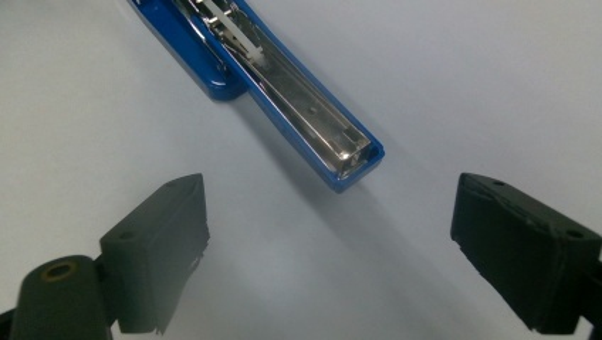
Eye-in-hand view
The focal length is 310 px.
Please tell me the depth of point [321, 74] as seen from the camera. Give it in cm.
The depth is 17.3 centimetres.

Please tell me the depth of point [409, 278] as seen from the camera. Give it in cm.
The depth is 13.2 centimetres.

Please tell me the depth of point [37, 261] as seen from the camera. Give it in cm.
The depth is 14.0 centimetres.

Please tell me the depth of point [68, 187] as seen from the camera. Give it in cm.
The depth is 15.3 centimetres.

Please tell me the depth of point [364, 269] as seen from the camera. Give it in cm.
The depth is 13.4 centimetres.

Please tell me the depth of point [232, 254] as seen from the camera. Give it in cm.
The depth is 13.9 centimetres.

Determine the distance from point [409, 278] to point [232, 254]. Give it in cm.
That's roughly 7.8 centimetres.

